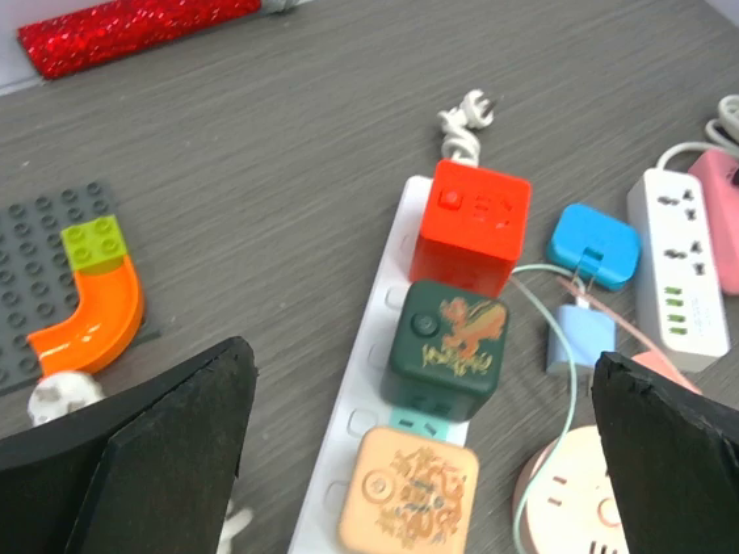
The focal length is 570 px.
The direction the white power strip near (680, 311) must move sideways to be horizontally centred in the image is left.
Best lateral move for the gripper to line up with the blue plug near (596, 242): right.
